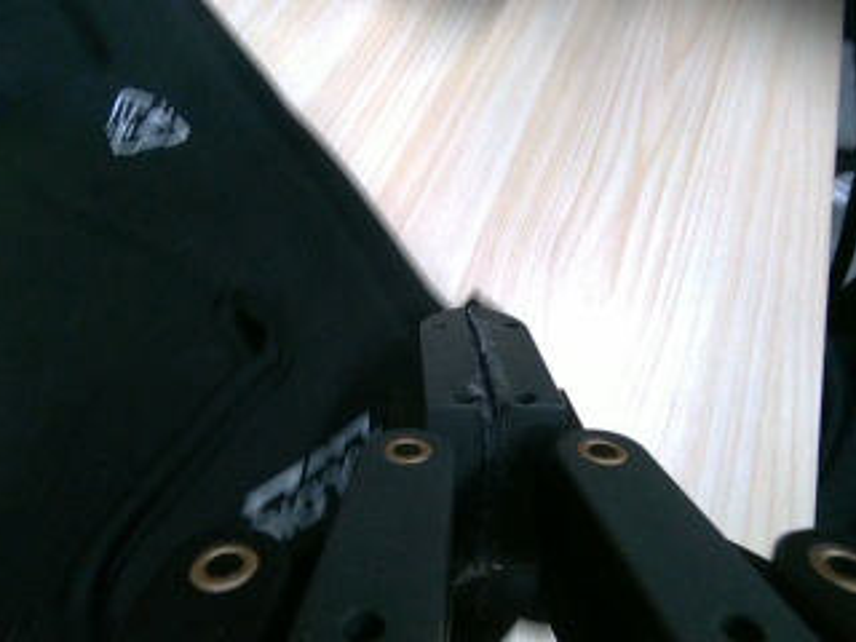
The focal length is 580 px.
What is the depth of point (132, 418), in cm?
9.7
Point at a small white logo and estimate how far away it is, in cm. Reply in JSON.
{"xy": [148, 127], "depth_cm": 13.9}
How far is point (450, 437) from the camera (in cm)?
8.2
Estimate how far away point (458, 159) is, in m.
0.167
